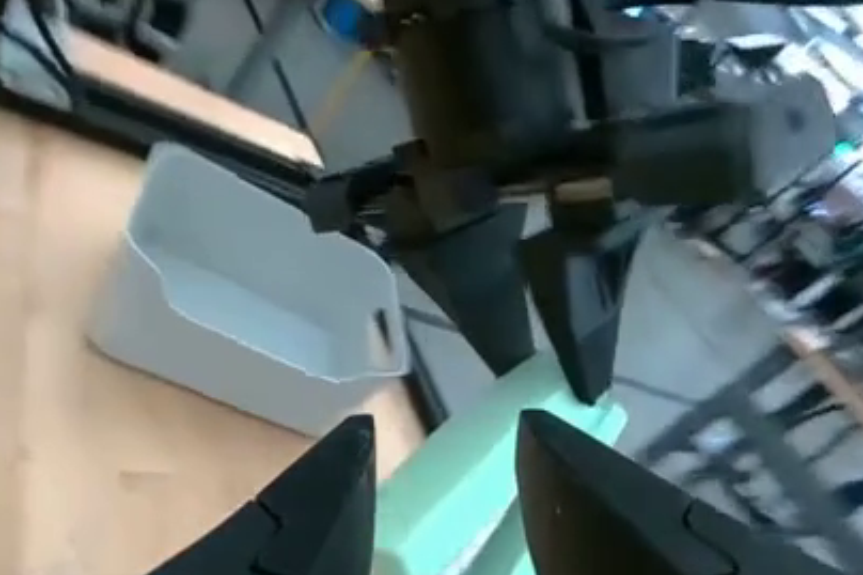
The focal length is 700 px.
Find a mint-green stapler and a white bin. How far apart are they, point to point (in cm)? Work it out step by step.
Mint-green stapler: pixel (451, 561), depth: about 20.1 cm
White bin: pixel (242, 298), depth: about 53.4 cm
Difference in the image plane: about 15.3 cm
Depth difference = 53.4 - 20.1 = 33.3 cm
Distance = sqrt(difference in the image plane^2 + depth difference^2) = sqrt(15.3^2 + 33.3^2) = 36.6 cm
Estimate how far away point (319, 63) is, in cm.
378.9
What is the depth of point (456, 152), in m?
0.214
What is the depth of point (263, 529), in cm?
6.7
